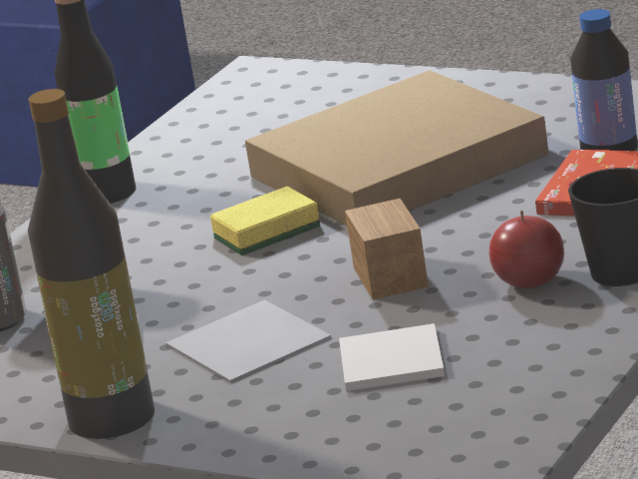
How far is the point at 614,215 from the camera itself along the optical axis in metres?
2.33

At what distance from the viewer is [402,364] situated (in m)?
2.28

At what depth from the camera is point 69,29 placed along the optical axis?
104.13 inches

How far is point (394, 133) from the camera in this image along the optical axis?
2659 mm

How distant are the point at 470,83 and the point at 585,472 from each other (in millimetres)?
693

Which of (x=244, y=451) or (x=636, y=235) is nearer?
(x=244, y=451)

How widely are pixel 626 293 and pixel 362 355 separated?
24.8 centimetres

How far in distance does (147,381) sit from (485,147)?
0.52 meters

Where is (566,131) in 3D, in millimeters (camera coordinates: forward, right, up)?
(2707, 254, 111)

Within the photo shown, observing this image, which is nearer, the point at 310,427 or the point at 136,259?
the point at 310,427

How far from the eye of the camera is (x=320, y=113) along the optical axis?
2.74 m

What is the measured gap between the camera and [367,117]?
2.71m

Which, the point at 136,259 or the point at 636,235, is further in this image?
the point at 136,259

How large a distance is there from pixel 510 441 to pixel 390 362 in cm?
17.6

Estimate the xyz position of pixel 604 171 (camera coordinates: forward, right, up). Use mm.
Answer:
(2394, 259, 62)

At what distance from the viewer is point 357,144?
2647 millimetres

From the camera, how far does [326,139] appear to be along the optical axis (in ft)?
8.76
